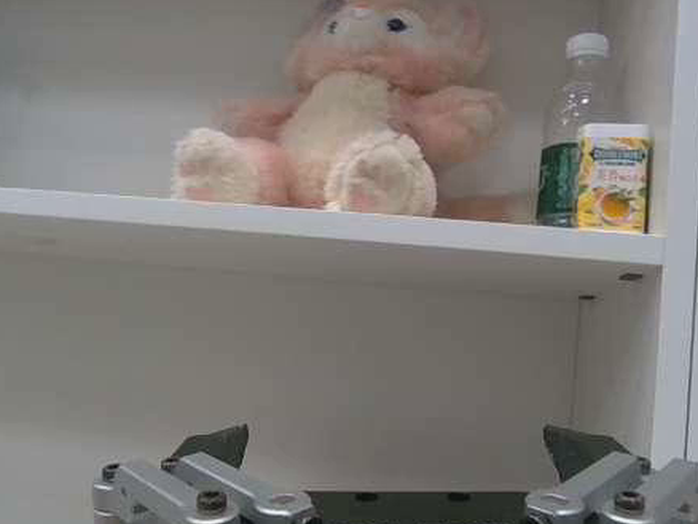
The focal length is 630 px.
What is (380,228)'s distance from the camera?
388 mm

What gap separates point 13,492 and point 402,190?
1.786 ft

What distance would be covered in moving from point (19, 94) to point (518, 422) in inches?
25.42

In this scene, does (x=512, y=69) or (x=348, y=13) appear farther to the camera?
(x=512, y=69)

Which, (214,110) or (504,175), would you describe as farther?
(214,110)

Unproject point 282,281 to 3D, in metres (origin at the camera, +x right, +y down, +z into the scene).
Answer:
(-0.067, 0.020, 0.639)

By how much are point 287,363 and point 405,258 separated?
240 mm

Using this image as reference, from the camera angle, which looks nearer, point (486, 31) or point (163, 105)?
point (486, 31)

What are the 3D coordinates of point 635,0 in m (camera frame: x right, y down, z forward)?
(0.224, -0.205, 0.491)

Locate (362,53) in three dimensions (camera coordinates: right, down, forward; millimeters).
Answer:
(12, -175, 536)

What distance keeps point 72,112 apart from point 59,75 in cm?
4.7

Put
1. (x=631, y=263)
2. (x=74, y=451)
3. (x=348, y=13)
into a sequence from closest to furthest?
(x=631, y=263) → (x=348, y=13) → (x=74, y=451)

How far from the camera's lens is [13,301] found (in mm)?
685

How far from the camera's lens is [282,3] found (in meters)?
0.682

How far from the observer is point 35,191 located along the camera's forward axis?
1.410 ft

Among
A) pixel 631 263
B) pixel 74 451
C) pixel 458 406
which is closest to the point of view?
pixel 631 263

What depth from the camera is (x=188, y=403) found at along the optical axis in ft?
2.092

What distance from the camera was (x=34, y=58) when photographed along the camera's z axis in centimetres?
72.3

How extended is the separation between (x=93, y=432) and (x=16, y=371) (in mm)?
111

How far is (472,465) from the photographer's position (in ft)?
1.917

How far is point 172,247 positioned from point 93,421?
0.852 ft

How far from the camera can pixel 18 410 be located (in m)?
0.666

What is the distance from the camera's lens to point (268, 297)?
0.640m
